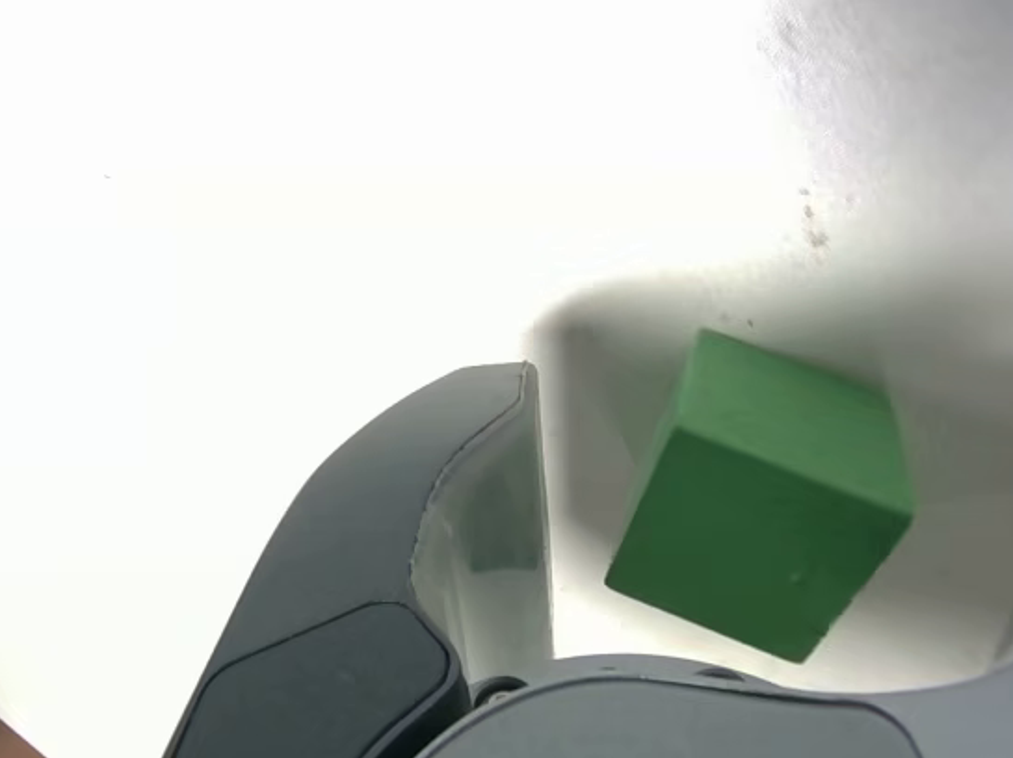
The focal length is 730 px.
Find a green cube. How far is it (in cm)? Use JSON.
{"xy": [768, 495], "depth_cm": 11.7}
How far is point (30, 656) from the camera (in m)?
0.329
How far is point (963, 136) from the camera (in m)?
0.116
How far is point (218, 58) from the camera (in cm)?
14.6
